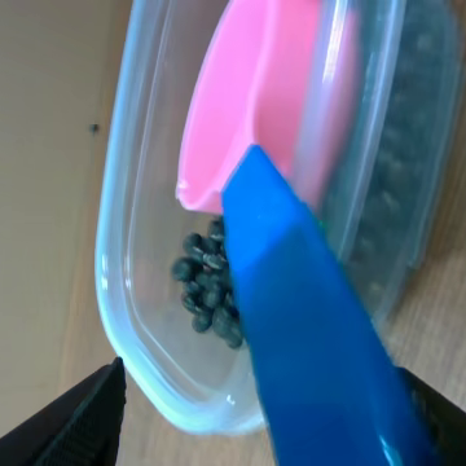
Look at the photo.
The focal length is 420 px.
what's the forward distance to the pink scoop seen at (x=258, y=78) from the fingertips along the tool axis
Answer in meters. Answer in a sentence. In the gripper's forward direction, the gap from the tips to the pink scoop seen at (x=258, y=78) measures 0.031 meters.
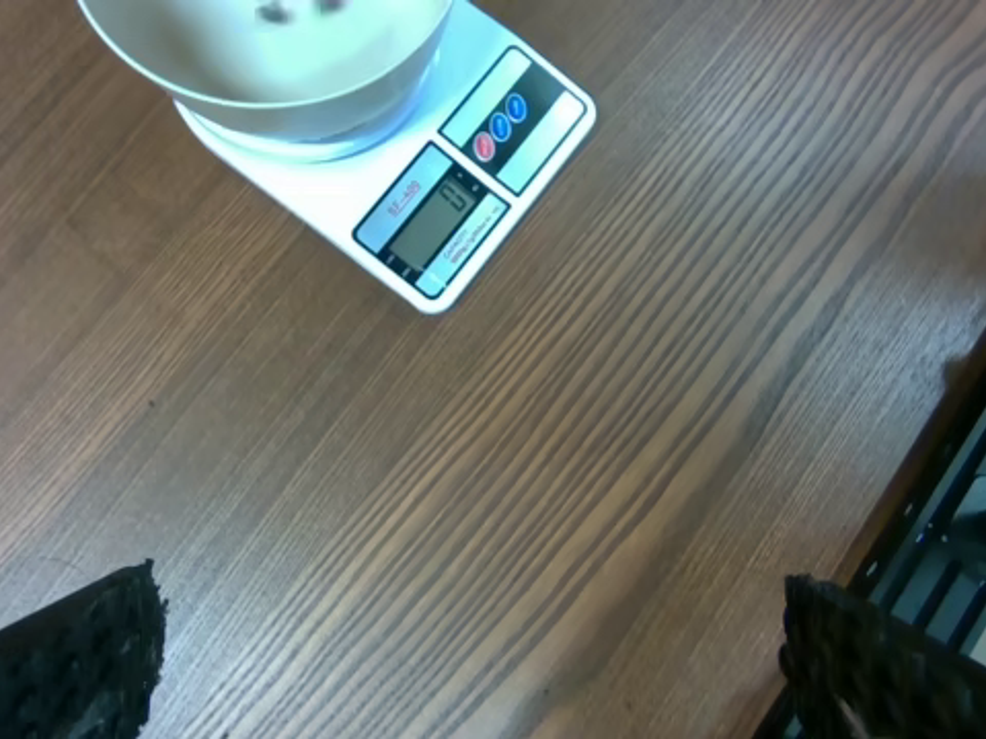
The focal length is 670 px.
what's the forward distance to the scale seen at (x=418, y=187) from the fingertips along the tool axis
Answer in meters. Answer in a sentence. In the gripper's forward direction, the gap from the tips to the scale seen at (x=418, y=187) measures 0.281 meters.
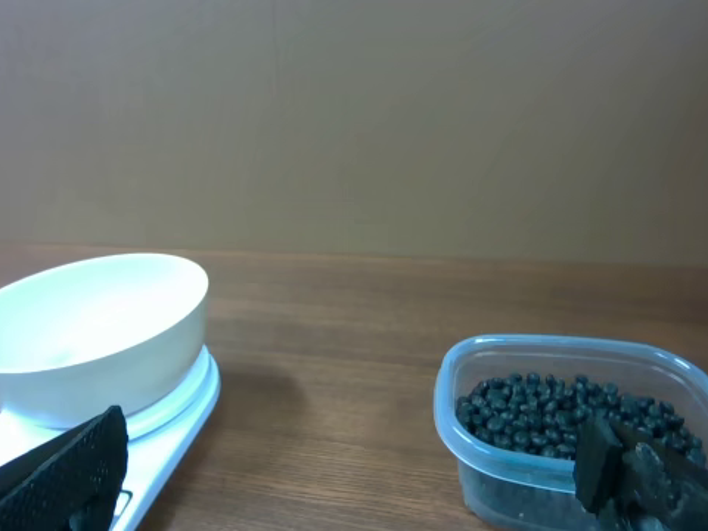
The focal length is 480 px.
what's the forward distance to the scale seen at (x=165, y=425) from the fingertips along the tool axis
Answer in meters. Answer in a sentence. In the gripper's forward direction, the gap from the tips to the scale seen at (x=165, y=425) measures 0.184 meters.
